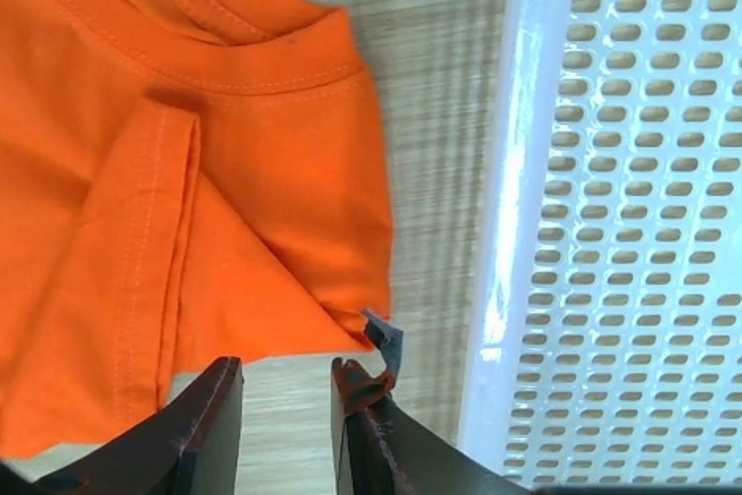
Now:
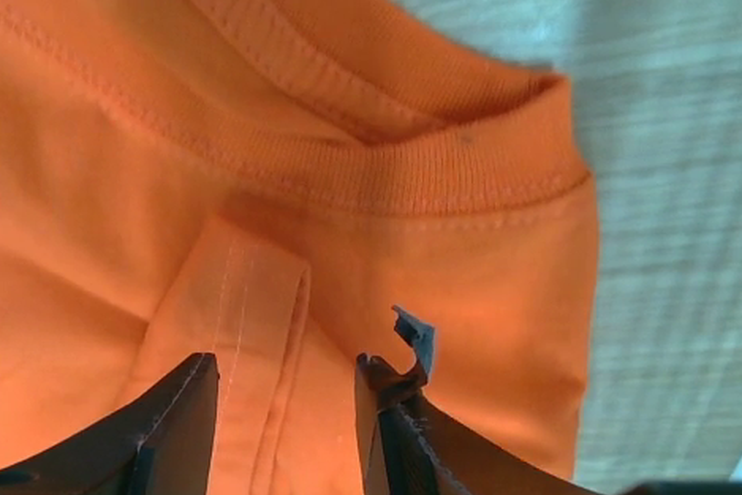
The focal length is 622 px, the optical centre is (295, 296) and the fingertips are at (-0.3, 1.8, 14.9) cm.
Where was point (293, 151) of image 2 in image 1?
[187, 50]
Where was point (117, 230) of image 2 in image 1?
[76, 110]
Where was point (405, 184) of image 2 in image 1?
[257, 73]
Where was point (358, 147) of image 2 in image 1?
[227, 48]
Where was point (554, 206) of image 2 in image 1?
[346, 83]
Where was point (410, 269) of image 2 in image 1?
[264, 134]
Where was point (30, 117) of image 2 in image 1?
[28, 29]
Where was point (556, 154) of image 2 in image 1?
[344, 52]
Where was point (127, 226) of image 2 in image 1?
[82, 108]
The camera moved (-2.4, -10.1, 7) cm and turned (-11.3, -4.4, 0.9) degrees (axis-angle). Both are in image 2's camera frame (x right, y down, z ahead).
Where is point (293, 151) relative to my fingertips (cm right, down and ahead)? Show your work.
In image 1: (187, 50)
Lens distortion: small
Without the rotation = (187, 50) rotated by (11.3, 4.4, -0.9) degrees = (222, -101)
Shift in y = -101 − 151 = -252 px
Pixels from centre = -101 − 296 = -397 px
Depth = (focal length × move down − pixels from centre × move ahead) / shift = (622 × (-10.1) − (-397) × 7) / (-252) = (-6282.2 − (-2779)) / (-252) = -3503.2 / (-252) = 13.9 cm
Right of the camera = (x − centre x) × depth / focal length = (293 − 295) × 13.9 / 622 = 0.0 cm
Down from the camera = (y − centre y) × depth / focal length = (151 − 296) × 13.9 / 622 = -3.2 cm
Offset = (right, down, depth) − fingertips = (0.0, -3.2, 13.9) − (-0.3, 1.8, 14.9) = (0.3, -5.0, -1.0) cm
Between the fingers? no
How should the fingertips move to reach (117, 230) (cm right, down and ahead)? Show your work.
In image 1: (76, 110)
Lens distortion: small
Without the rotation = (76, 110) rotated by (11.3, 4.4, -0.9) degrees = (109, -24)
Shift in y = -24 − 230 = -254 px
Pixels from centre = -24 − 296 = -320 px
Depth = (focal length × move down − pixels from centre × move ahead) / shift = (622 × (-10.1) − (-320) × 7) / (-254) = (-6282.2 − (-2240)) / (-254) = -4042.2 / (-254) = 15.9 cm
Right of the camera = (x − centre x) × depth / focal length = (117 − 295) × 15.9 / 622 = -4.6 cm
Down from the camera = (y − centre y) × depth / focal length = (230 − 296) × 15.9 / 622 = -1.7 cm
Offset = (right, down, depth) − fingertips = (-4.6, -1.7, 15.9) − (-0.3, 1.8, 14.9) = (-4.3, -3.5, 1.0) cm
Between the fingers? no
